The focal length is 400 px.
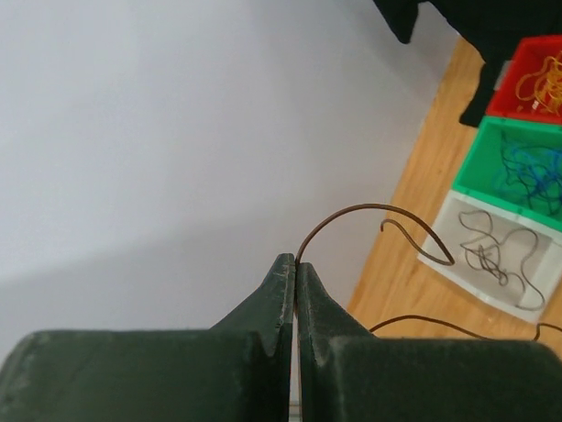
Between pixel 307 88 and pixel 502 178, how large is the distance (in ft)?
1.166

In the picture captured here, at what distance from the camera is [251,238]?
73.2 centimetres

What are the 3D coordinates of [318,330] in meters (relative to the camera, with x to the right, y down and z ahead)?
(0.008, 0.024, 0.078)

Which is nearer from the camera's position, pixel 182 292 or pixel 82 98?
pixel 82 98

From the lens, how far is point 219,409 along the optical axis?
31mm

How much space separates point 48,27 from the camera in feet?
1.762

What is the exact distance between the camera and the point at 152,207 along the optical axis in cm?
64.9

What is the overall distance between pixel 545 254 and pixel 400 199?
1.122 ft

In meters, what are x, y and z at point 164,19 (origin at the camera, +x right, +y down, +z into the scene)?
(-0.170, -0.280, 0.586)

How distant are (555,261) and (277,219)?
44.2 centimetres

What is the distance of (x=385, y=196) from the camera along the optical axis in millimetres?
822

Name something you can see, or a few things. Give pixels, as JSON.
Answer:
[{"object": "thin dark brown cable", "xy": [363, 206]}]

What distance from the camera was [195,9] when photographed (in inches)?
23.54

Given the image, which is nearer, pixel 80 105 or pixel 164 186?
pixel 80 105

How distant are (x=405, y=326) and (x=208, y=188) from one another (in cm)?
42.6

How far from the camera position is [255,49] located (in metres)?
0.645

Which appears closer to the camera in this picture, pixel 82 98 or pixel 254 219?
pixel 82 98

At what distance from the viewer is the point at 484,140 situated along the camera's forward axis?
1.908ft
